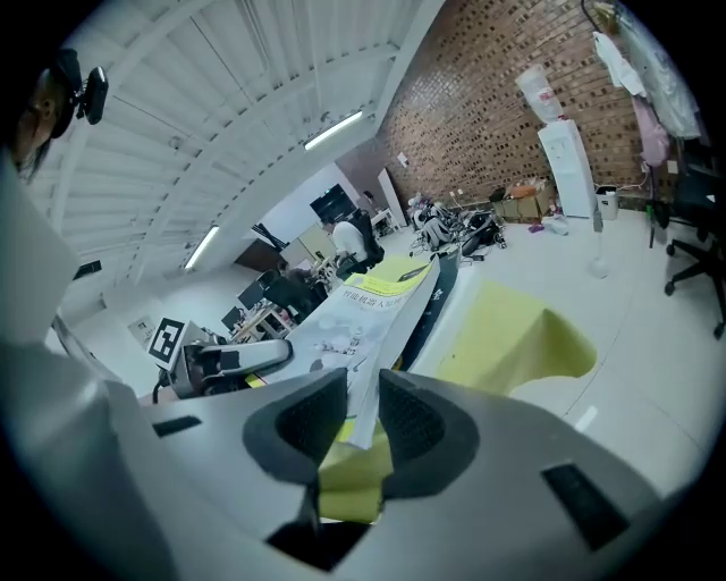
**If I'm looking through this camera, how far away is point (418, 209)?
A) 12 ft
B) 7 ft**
A

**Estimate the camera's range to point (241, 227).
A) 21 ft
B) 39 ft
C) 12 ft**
C

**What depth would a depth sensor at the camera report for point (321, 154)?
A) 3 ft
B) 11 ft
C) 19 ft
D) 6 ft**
B

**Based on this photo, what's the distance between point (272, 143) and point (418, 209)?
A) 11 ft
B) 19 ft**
A

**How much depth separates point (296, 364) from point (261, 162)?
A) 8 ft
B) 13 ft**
A

